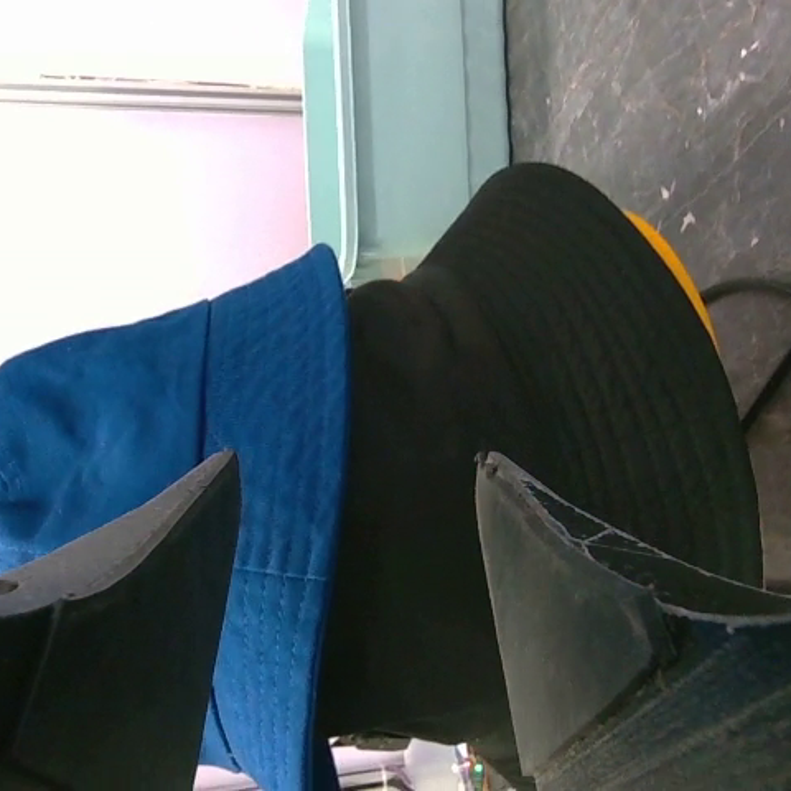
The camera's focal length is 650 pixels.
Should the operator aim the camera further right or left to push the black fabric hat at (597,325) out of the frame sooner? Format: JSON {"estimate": "left"}
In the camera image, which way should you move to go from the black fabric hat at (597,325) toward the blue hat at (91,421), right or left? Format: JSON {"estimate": "left"}
